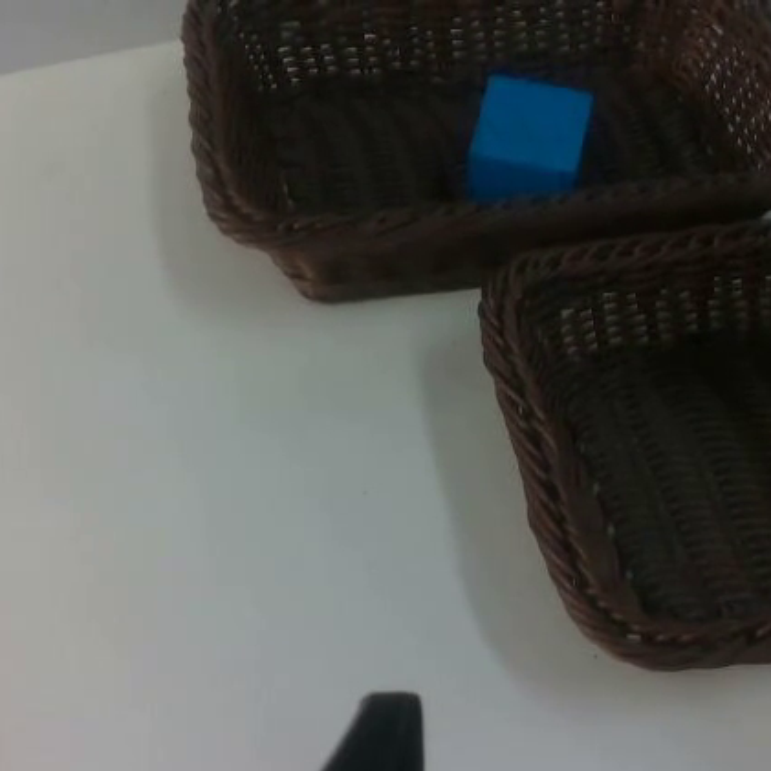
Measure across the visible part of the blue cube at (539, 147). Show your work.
Real size ≈ 5.0 cm
Opposite edges: (472, 133), (581, 157)
Apparent size = √((581 - 472)² + (157 - 133)²) = 112 px
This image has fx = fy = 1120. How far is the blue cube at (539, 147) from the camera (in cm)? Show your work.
Depth = focal length × real size / apparent size = 1120 × 5.0 / 112 = 50.0 cm
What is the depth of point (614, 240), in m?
0.477
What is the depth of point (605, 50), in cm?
61.5
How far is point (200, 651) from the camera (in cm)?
42.9
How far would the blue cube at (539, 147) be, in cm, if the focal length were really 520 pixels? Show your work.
Depth = focal length × real size / apparent size = 520 × 5.0 / 112 = 23.2 cm
